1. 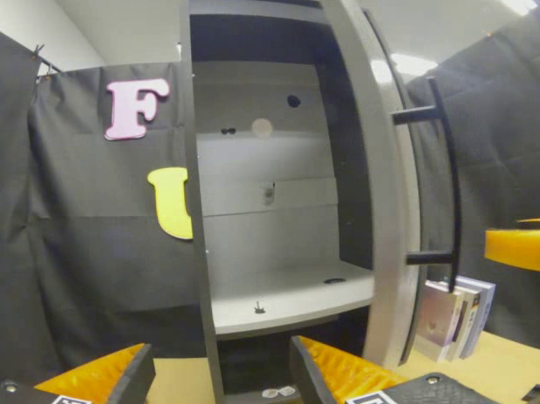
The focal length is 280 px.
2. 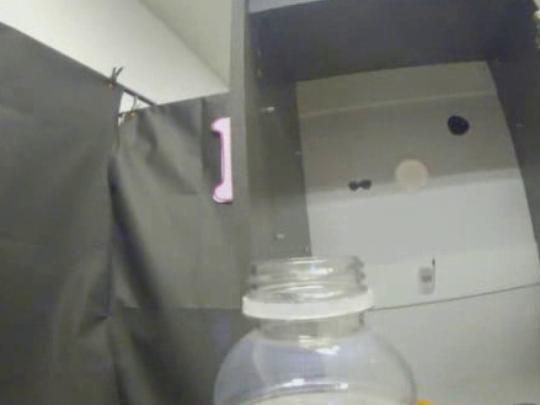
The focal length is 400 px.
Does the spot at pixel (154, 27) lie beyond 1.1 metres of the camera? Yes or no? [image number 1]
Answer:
yes
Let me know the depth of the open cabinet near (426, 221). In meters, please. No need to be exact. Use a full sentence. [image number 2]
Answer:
The open cabinet near (426, 221) is at a depth of 0.61 metres.
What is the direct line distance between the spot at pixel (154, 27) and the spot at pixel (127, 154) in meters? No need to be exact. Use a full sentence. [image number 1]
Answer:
The estimated distance from the spot at pixel (127, 154) to the spot at pixel (154, 27) is 2.04 metres.
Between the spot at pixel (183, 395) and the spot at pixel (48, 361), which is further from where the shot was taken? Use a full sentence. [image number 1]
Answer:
Comparing the spot at pixel (183, 395) and the spot at pixel (48, 361), the more distant object is the spot at pixel (48, 361).
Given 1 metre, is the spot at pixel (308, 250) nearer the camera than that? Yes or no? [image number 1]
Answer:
yes
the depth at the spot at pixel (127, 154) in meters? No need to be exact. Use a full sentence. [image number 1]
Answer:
The distance between the lens and the spot at pixel (127, 154) is 0.94 metres.
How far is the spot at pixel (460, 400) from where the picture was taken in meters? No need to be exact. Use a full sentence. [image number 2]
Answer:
From the look of it, the spot at pixel (460, 400) is 0.48 metres from the camera.
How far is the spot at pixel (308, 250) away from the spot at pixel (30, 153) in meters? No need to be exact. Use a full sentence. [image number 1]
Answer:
The straight-line distance between the spot at pixel (308, 250) and the spot at pixel (30, 153) is 1.10 metres.
